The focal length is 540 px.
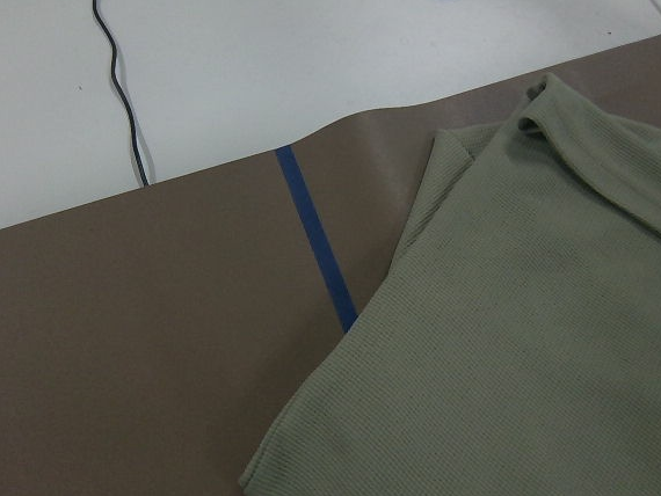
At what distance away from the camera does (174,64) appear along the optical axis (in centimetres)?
49.1

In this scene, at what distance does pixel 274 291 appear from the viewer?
11.69 inches

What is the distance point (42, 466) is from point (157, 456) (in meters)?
0.056

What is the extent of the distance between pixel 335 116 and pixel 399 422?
0.287 m

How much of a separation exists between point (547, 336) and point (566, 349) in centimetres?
1.1

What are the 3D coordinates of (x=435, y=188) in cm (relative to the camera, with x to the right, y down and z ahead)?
(6.3, -3.6, 32.3)

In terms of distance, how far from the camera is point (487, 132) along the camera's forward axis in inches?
13.46

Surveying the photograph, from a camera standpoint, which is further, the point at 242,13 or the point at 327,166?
the point at 242,13

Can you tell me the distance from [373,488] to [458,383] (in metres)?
0.068

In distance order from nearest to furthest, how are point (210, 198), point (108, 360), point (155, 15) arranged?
point (108, 360)
point (210, 198)
point (155, 15)

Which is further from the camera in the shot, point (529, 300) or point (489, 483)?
point (529, 300)

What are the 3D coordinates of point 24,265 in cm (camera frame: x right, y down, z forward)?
(-17.1, 1.0, 30.2)

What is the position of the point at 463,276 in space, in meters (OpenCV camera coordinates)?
(0.074, 0.016, 0.301)

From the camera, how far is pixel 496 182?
0.325 metres

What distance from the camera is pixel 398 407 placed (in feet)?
0.893

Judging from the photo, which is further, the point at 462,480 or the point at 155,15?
the point at 155,15

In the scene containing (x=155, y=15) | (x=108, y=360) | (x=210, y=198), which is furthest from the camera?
(x=155, y=15)

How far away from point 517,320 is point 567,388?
0.042 metres

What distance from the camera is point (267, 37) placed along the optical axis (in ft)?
1.658

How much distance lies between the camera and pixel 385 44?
0.504 meters

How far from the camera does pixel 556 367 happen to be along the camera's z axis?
0.922 ft

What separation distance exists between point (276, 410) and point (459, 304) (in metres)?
0.113

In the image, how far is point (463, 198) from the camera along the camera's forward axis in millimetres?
320
